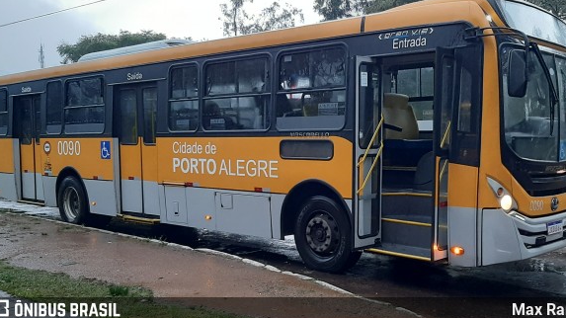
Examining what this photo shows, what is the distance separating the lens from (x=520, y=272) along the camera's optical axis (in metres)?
8.56

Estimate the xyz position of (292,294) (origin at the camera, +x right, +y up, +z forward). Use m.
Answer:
(0.11, -1.56, 6.69)

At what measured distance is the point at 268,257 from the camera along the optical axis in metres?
9.74

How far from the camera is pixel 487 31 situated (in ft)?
21.8

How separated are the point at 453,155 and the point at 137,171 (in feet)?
21.6

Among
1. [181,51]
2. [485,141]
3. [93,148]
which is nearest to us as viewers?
[485,141]

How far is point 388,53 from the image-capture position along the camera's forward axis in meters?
7.50

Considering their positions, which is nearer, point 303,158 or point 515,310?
point 515,310

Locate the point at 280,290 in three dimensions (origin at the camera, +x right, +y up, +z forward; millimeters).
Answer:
(-35, -1554, 6861)

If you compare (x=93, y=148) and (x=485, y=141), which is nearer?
(x=485, y=141)

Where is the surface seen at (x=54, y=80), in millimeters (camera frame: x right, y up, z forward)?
(-5164, 1778, 13142)

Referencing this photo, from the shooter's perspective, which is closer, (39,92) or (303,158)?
(303,158)

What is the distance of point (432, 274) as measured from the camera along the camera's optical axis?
27.8 ft

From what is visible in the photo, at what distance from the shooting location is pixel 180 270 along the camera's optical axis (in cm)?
799

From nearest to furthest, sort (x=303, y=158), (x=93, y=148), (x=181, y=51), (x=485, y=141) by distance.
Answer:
(x=485, y=141) → (x=303, y=158) → (x=181, y=51) → (x=93, y=148)

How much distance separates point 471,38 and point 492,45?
0.25 m

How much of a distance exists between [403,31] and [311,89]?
61.4 inches

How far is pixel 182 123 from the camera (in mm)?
10222

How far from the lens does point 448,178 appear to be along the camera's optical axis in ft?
22.6

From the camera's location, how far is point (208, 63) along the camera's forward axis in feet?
31.7

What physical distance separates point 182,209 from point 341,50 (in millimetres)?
4224

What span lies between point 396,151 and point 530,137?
1.91 metres

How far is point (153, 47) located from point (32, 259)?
476 centimetres
